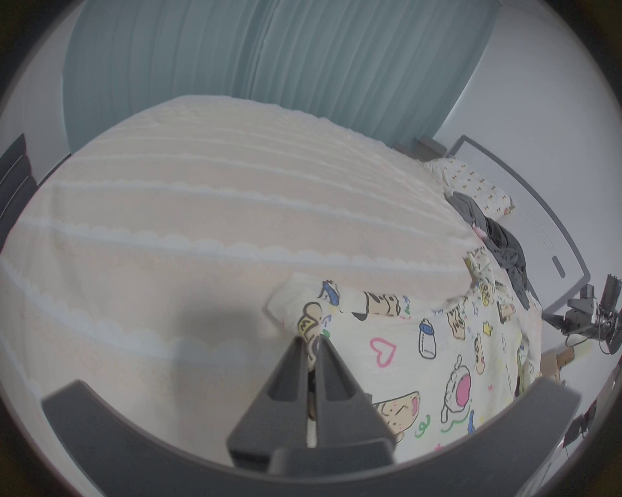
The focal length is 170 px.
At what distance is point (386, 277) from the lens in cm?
16.7

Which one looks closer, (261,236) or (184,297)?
(184,297)

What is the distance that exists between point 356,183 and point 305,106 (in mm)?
1084

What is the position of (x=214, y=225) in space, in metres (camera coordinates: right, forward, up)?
(-0.086, 0.138, 0.021)

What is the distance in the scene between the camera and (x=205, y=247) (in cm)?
12.2

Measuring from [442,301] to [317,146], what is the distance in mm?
409

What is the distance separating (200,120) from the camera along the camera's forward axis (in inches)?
12.09

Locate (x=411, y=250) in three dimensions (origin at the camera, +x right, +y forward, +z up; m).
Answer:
(0.145, 0.219, -0.002)

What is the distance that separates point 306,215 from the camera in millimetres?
187

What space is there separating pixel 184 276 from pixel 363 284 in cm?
14.9

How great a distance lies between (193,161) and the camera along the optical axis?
0.189m

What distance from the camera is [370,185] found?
1.060 ft

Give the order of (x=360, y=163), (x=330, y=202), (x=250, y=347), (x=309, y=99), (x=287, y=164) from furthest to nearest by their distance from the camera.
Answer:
(x=309, y=99) → (x=360, y=163) → (x=287, y=164) → (x=330, y=202) → (x=250, y=347)

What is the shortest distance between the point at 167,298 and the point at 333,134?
68.8 cm

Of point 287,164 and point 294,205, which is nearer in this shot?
point 294,205

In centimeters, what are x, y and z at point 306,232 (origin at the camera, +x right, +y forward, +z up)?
(-0.4, 17.0, 1.7)

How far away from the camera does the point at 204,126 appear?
28.5cm

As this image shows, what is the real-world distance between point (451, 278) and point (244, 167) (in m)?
0.357

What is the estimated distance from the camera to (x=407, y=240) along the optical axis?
0.761 ft

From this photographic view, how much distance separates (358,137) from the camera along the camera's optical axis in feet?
2.425

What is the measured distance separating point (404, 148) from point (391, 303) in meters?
1.757

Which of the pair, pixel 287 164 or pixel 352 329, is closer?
pixel 352 329

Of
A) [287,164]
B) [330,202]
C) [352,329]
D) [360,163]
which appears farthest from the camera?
[360,163]
